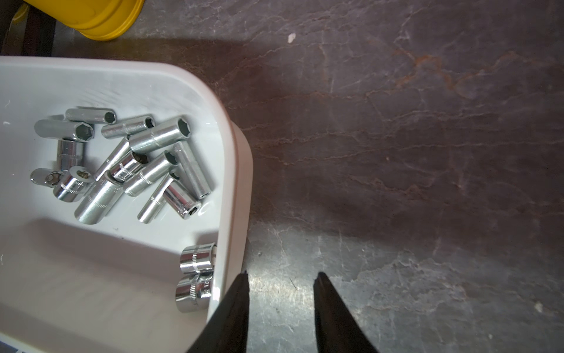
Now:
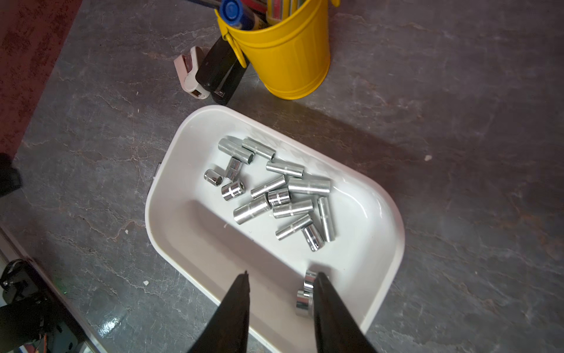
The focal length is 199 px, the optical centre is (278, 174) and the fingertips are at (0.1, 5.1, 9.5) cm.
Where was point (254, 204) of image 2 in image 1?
[95, 190]
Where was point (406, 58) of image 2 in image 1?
out of view
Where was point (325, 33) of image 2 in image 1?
out of view
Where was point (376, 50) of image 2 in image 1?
out of view
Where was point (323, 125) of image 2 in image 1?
[162, 53]
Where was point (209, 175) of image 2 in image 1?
[40, 177]
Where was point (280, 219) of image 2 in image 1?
[140, 195]
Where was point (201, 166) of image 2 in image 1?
[32, 170]
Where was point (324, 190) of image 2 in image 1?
[173, 132]
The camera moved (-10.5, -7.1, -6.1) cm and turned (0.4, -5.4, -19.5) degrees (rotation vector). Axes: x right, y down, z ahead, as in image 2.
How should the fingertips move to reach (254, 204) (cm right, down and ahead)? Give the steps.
In image 1: (95, 190)
Lens distortion: small
With the camera's turn undone = (95, 190) rotated by (-0.4, 5.4, 19.5) degrees = (131, 136)
Shift in x = 131 - 254 = -123 px
Pixels from centre = 131 - 278 = -147 px
Depth = (focal length * move right - pixels from centre * move ahead) / shift = (199 * (-10.5) - (-147) * (-6.1)) / (-123) = (-2089.5 - 896.7) / (-123) = -2986.2 / (-123) = 24.3 cm
Right of the camera ~ -2.9 cm
Down from the camera ~ 3.5 cm
From the fingertips = (right, down, depth) - fingertips = (-2.9, 3.5, 24.3) - (0.1, 5.1, 9.5) = (-3.0, -1.6, 14.8) cm
Is that point where the fingertips would close? no
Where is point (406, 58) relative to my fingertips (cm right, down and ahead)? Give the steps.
In image 1: out of view, so can't triangulate
Depth ~ 23.0 cm
Right of the camera ~ 14.9 cm
Down from the camera ~ -12.5 cm
From the fingertips = (right, down, depth) - fingertips = (14.9, -12.5, 23.0) - (0.1, 5.1, 9.5) = (14.8, -17.6, 13.5) cm
Is that point where the fingertips would close? no
